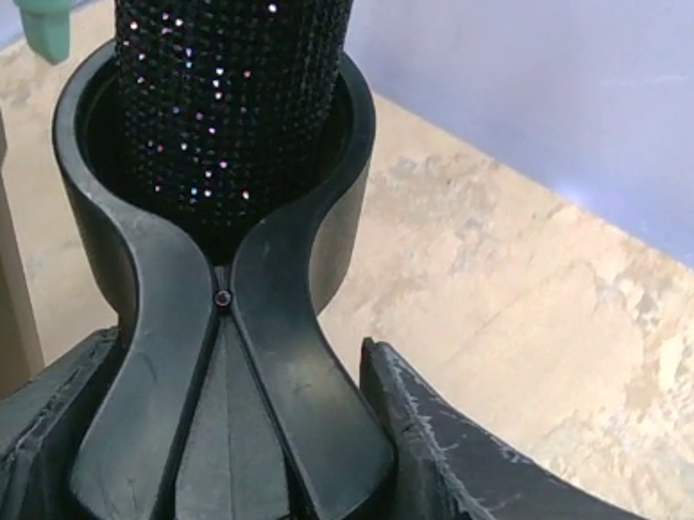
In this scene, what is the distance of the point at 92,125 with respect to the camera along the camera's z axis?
136 mm

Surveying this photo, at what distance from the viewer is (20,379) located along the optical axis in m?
0.182

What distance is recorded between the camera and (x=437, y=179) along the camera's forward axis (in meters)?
0.633

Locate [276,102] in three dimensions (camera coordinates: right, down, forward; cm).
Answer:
(-1.2, -2.6, 12.4)

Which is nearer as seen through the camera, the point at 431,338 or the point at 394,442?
the point at 394,442

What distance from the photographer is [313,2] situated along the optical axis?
0.114 m

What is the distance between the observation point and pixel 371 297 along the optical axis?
0.551 m

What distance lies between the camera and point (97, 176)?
0.137m

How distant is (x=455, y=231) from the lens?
59.7 centimetres

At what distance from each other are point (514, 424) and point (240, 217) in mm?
395

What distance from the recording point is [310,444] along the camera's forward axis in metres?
0.101

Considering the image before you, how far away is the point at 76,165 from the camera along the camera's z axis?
0.125 m

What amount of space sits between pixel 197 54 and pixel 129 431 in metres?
0.057

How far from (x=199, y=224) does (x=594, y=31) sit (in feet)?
1.667

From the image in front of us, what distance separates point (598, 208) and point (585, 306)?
12.8cm

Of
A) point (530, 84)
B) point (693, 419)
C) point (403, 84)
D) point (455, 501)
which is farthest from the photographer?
point (403, 84)

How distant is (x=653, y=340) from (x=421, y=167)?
0.221m

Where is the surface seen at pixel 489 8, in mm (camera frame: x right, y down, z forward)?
(112, -202, 616)

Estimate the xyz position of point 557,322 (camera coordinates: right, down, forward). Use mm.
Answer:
(144, 43, 547)

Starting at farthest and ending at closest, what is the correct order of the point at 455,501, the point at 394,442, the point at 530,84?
the point at 530,84
the point at 394,442
the point at 455,501

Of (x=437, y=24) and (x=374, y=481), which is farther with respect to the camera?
(x=437, y=24)
